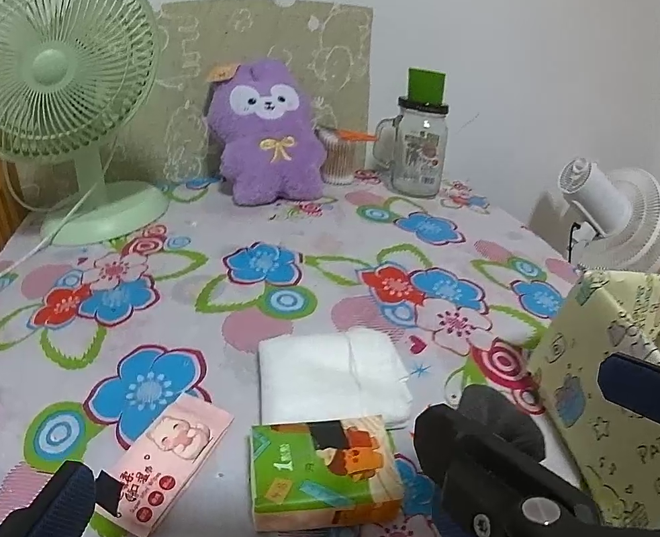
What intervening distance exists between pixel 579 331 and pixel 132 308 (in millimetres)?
333

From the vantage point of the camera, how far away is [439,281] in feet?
1.277

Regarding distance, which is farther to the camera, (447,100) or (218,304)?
(447,100)

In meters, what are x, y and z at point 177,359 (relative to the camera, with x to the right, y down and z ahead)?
(-0.105, 0.062, 0.266)

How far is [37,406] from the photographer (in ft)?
0.695

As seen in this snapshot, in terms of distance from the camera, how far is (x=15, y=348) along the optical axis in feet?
0.838

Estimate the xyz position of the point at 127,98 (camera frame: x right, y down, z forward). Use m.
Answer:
(-0.192, -0.181, 0.357)

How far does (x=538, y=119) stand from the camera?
758 mm

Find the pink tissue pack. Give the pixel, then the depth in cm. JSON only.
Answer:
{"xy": [169, 463], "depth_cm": 18.6}

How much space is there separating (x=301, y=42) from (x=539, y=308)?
1.590ft

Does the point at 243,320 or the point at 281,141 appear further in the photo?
the point at 281,141

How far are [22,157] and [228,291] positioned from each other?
25.9 centimetres

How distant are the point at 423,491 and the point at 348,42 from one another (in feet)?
2.013

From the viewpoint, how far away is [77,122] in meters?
0.327

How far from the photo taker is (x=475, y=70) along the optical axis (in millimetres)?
667

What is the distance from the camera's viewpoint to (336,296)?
0.351 metres

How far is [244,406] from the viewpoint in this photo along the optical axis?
23.8cm

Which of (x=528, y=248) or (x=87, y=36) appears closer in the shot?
(x=87, y=36)

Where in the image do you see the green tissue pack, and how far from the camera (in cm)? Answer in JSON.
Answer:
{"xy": [323, 470], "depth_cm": 17.6}
